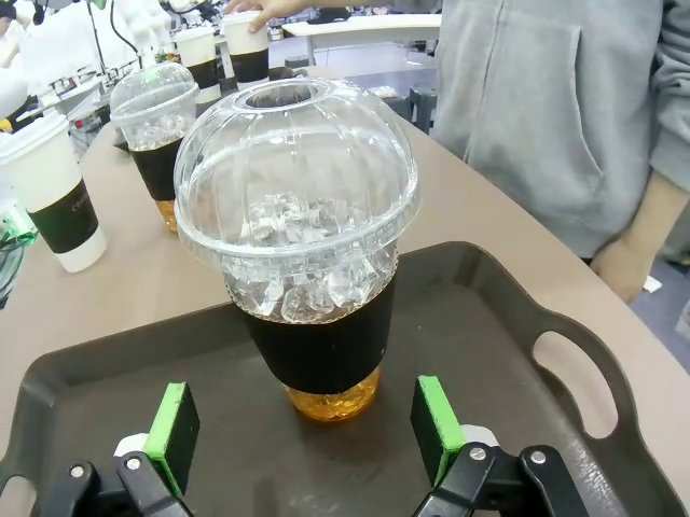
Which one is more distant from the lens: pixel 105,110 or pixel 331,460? Pixel 105,110
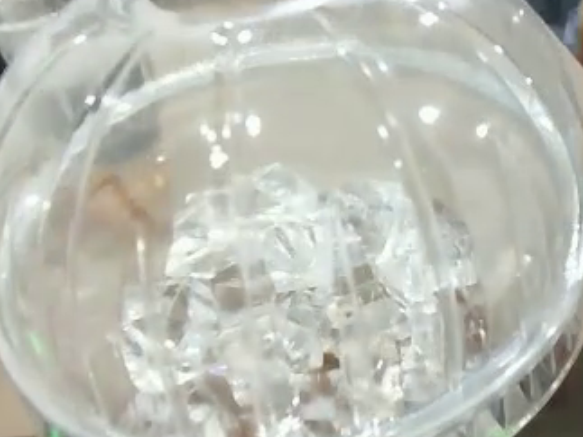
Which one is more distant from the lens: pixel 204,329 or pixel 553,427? Pixel 553,427
